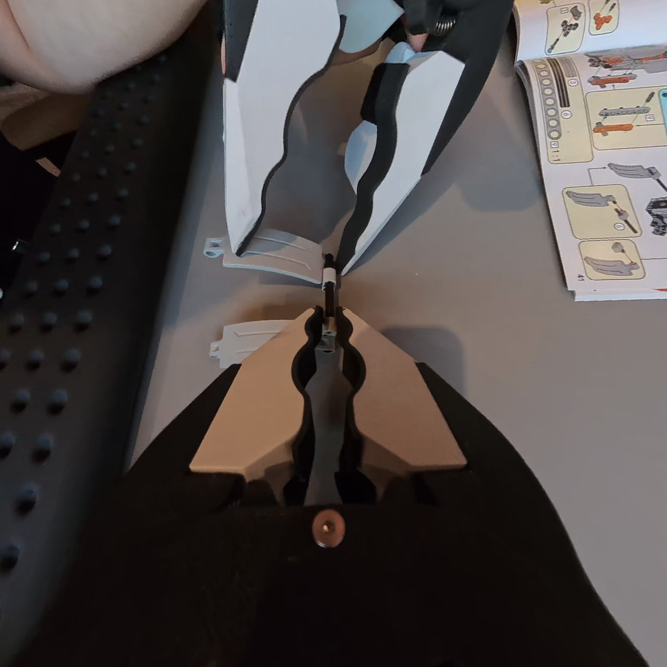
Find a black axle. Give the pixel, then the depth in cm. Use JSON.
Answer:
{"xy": [329, 296], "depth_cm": 15.2}

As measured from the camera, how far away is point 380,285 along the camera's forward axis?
164 mm

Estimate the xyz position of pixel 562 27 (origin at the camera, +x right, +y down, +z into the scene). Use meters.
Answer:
(0.158, -0.211, 0.192)

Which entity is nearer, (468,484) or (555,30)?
(468,484)

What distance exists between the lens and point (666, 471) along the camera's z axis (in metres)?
0.120

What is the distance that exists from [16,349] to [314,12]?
21.4 cm

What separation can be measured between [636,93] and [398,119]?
0.183 m

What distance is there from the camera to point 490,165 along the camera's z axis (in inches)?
7.09

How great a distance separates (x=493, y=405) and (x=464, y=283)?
0.219ft

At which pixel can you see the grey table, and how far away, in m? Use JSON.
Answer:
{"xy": [487, 379], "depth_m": 0.141}

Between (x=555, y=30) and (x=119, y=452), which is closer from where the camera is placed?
(x=119, y=452)

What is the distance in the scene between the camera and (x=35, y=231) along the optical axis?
18.6 cm

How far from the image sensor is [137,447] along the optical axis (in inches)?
5.99

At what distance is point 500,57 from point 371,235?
198mm

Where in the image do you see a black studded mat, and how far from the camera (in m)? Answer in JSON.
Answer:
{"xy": [72, 270], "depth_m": 0.167}

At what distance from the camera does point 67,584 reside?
121 millimetres

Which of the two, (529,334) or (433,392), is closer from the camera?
(433,392)

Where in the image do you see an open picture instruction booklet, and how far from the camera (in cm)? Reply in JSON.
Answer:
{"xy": [595, 162], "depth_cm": 16.8}

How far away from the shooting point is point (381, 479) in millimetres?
70

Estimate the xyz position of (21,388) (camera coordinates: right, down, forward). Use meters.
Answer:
(-0.164, 0.029, 0.147)

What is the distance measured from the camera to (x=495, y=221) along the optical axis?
16.8 centimetres
